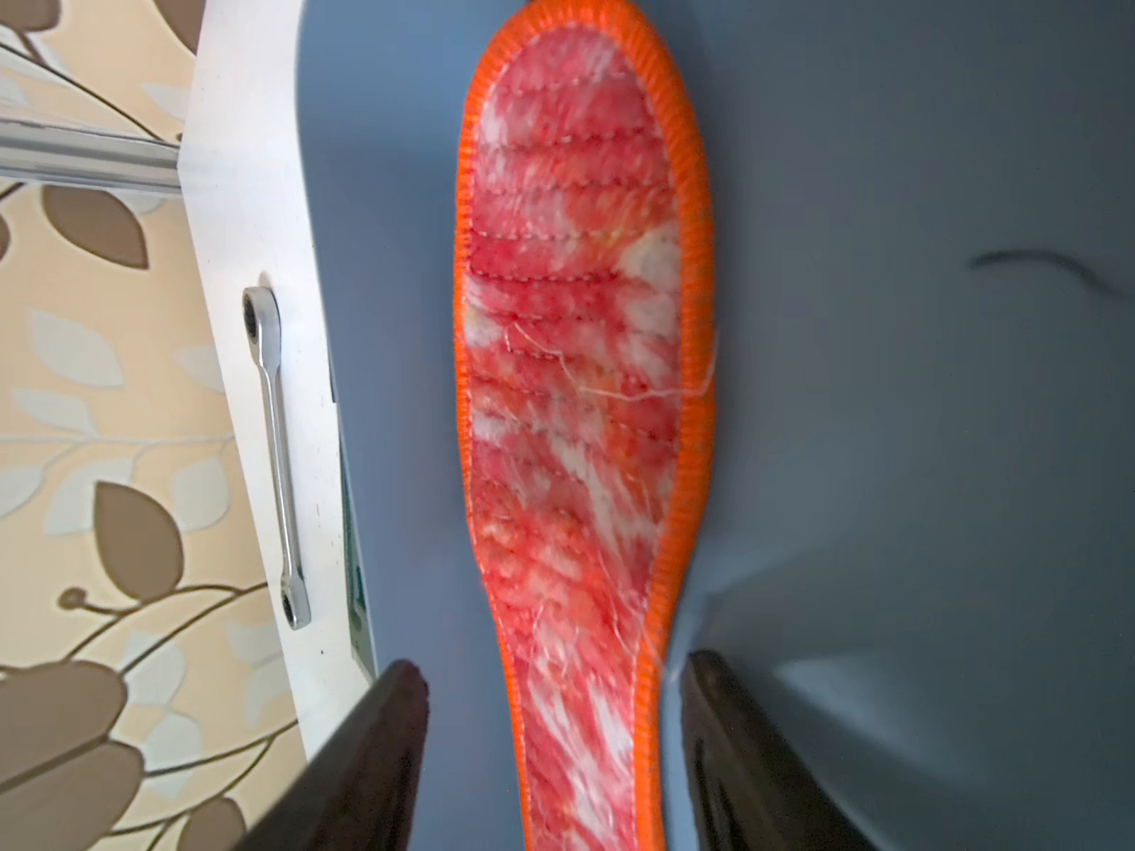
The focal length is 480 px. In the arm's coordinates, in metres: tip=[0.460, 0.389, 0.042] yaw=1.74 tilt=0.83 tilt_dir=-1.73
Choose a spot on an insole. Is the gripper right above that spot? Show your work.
Insole: pixel (583, 252)
Spot straight below the gripper: (599, 648)
Gap right in the image ≈ -0.005 m
Gap up in the image ≈ 0.079 m
Image right, in the arm's axes = (cos(yaw), sin(yaw)) = (cos(1.74), sin(1.74)) = (-0.168, 0.986)
Image up, in the arm's axes = (-sin(yaw), cos(yaw)) = (-0.986, -0.168)
Move = gap right * image right + gap up * image up = -0.005 * (-0.168, 0.986) + 0.079 * (-0.986, -0.168) = (-0.077, -0.018) m
New position = tip + move = (0.460, 0.389) + (-0.077, -0.018) = (0.383, 0.371) m
Length of the move = sqrt((-0.077)^2 + (-0.018)^2) = 0.079 m
Lined up (within 0.02 m)? 0.079 >= 0.02, so no
